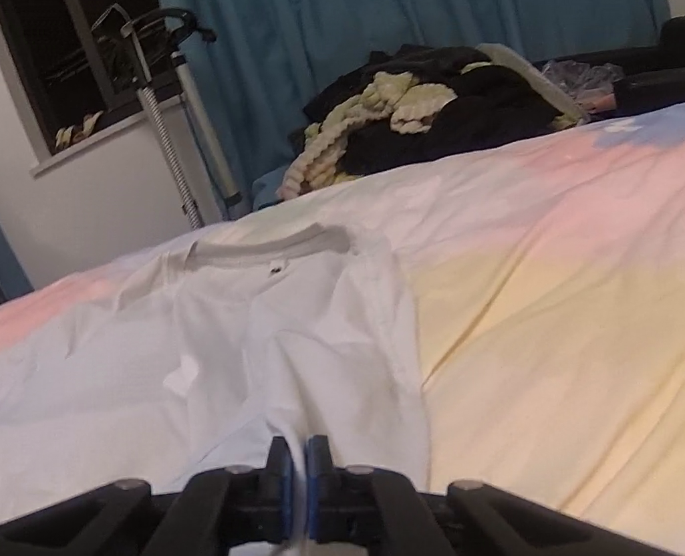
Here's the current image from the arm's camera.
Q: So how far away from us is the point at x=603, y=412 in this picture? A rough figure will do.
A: Around 189 millimeters.
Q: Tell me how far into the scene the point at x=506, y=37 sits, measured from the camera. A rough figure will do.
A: Around 1397 millimeters.
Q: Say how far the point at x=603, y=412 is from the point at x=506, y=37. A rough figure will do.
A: Around 1522 millimeters.
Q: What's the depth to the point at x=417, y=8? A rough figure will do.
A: Around 1380 millimeters.
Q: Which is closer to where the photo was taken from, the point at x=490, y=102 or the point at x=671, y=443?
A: The point at x=671, y=443.
